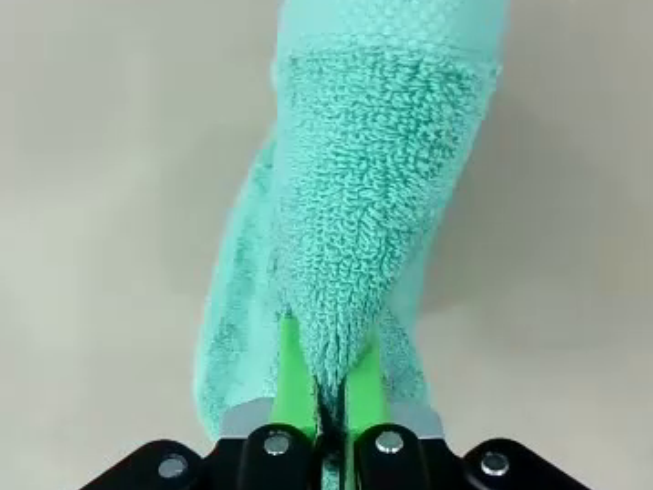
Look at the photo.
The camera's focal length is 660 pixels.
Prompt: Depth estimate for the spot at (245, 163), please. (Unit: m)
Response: About 0.325 m.

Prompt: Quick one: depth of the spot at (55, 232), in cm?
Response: About 35.1 cm from the camera.

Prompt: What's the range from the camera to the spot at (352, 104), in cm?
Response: It's about 12.9 cm away.

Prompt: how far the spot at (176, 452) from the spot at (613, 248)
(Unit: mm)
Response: About 259 mm.

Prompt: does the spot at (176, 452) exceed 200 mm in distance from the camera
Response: no

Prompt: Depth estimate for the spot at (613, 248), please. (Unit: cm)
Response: The camera is 30.3 cm from the spot at (613, 248).

